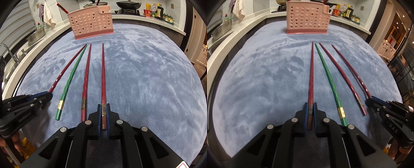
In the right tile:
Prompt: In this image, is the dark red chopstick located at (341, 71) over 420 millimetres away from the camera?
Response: Nope

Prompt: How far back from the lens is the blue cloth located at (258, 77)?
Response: 140 millimetres

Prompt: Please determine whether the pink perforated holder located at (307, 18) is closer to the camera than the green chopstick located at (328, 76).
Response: Nope

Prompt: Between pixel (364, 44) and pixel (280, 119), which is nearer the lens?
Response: Pixel (280, 119)

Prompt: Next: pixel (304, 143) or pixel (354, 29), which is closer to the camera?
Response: Pixel (304, 143)

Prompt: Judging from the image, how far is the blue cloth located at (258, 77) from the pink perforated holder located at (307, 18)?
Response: 272 millimetres

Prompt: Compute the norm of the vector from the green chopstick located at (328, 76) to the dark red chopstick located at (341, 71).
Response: 40 millimetres

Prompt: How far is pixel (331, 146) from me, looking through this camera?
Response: 45 millimetres

